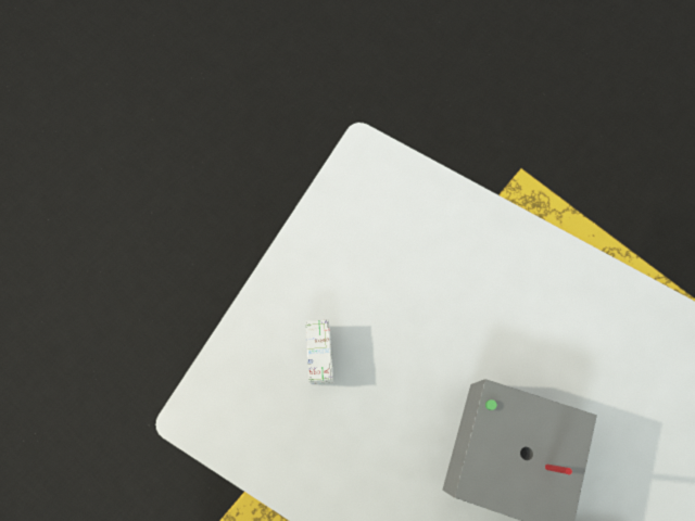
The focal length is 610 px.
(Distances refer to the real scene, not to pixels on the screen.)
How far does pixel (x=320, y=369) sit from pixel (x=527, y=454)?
23 centimetres.
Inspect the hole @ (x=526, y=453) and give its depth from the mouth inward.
2 centimetres.
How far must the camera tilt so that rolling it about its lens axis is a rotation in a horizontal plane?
15°.
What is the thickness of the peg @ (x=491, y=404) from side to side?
1 centimetre.
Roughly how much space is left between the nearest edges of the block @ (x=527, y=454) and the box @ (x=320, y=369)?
15 centimetres.
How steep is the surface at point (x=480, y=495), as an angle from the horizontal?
0°.
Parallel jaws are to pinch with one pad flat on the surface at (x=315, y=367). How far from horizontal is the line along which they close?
90°.
